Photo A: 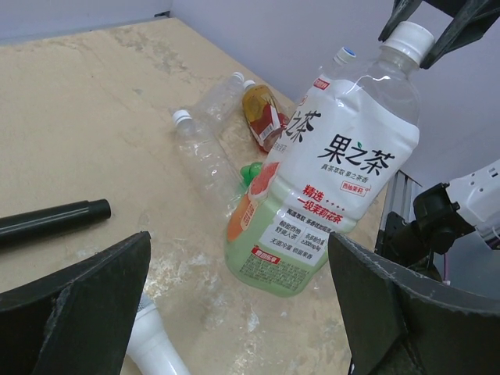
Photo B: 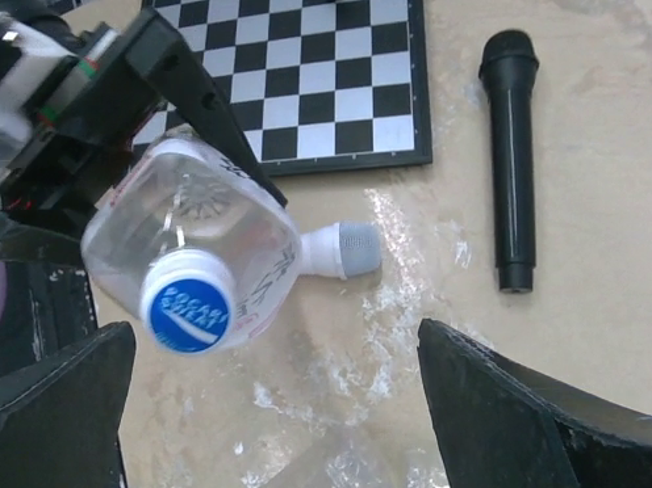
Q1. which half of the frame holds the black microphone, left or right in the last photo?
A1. Right.

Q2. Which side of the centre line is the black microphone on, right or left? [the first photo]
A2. Left.

